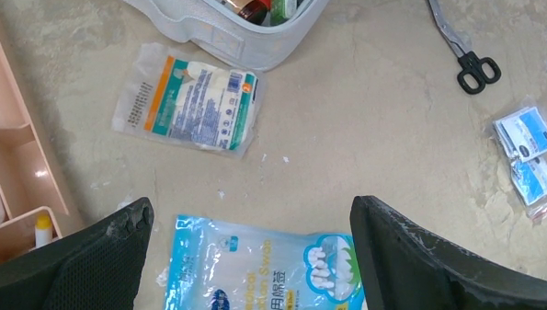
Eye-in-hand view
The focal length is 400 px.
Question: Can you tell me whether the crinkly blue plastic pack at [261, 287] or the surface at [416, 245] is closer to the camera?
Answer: the surface at [416, 245]

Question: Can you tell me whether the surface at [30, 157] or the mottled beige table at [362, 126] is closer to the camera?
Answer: the surface at [30, 157]

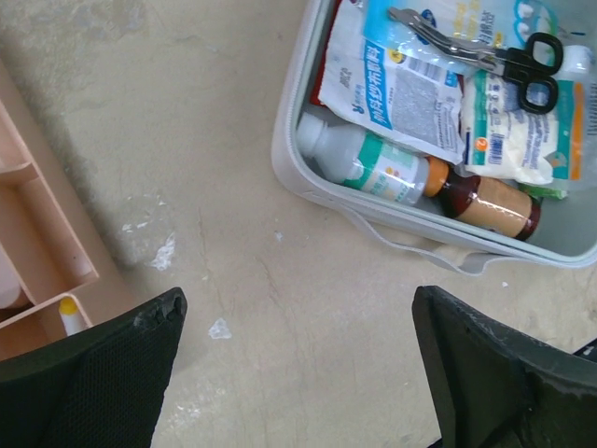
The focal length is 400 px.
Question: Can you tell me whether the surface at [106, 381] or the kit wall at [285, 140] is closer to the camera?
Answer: the surface at [106, 381]

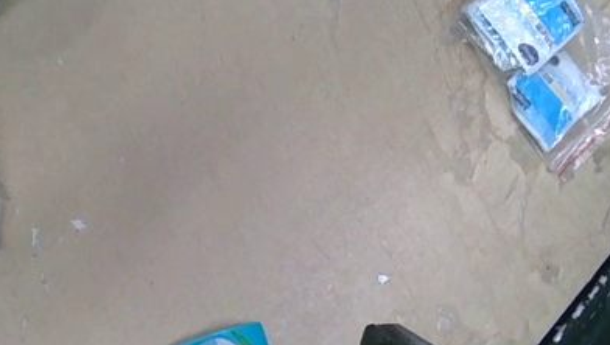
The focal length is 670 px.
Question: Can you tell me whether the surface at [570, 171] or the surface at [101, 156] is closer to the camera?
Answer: the surface at [101, 156]

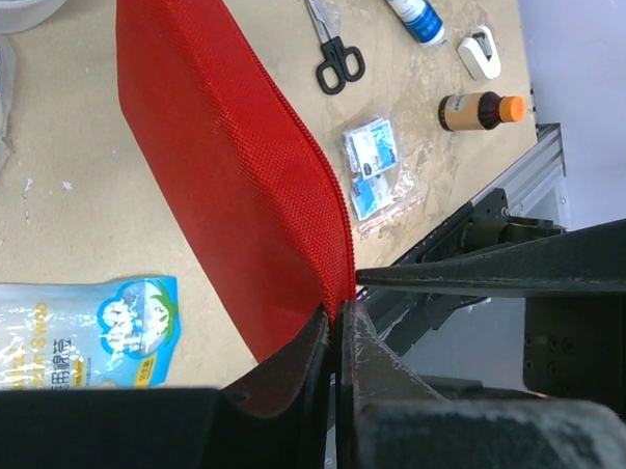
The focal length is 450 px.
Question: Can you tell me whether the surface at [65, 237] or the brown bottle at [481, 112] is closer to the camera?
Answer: the surface at [65, 237]

